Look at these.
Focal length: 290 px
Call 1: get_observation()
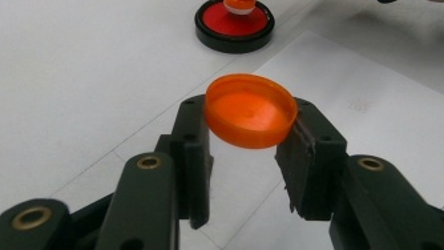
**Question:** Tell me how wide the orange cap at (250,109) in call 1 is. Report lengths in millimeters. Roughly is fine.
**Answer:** 32

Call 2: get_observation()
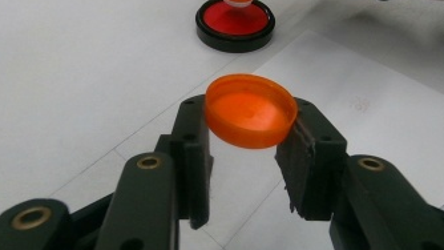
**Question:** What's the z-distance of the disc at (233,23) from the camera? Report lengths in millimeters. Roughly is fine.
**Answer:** 245

